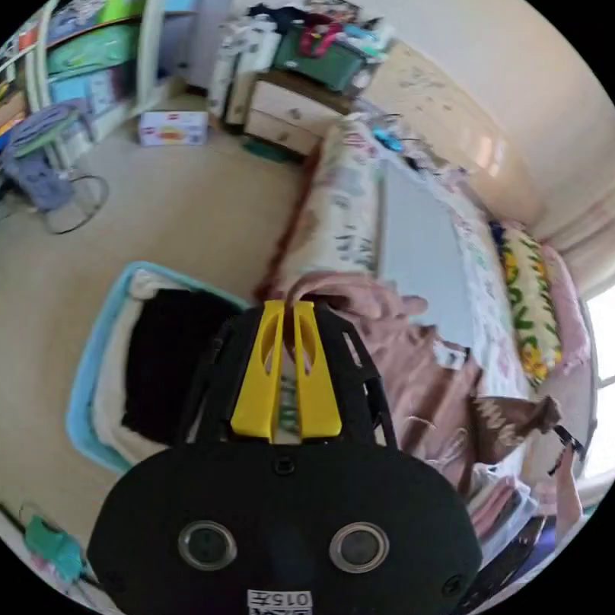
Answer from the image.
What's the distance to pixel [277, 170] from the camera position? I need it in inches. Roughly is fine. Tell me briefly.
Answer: The z-distance from the camera to pixel [277, 170] is 39 inches.
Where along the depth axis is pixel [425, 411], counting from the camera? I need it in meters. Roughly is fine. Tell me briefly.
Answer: Pixel [425, 411] lies at roughly 0.36 meters from the camera.
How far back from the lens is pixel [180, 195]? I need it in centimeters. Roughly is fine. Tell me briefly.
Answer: The distance between the lens and pixel [180, 195] is 75 centimeters.
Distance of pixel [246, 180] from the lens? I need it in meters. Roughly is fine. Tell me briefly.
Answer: In camera coordinates, pixel [246, 180] has a depth of 0.91 meters.
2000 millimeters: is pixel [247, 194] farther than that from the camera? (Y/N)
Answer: N.
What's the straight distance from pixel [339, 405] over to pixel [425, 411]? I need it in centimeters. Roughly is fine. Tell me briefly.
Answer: Measured point to point, pixel [339, 405] and pixel [425, 411] are 41 centimeters apart.
